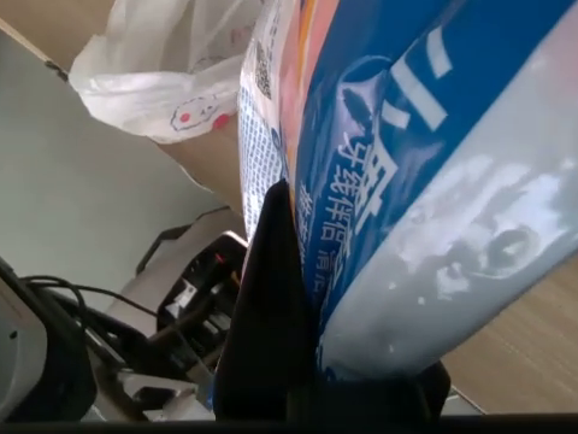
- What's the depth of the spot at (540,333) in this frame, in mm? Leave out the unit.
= 365
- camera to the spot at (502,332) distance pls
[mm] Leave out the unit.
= 370
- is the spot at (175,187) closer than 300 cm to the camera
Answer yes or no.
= yes
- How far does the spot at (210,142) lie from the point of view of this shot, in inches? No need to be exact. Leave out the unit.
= 18
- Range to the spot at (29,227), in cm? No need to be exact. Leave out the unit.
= 131
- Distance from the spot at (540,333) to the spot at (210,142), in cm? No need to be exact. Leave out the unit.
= 38
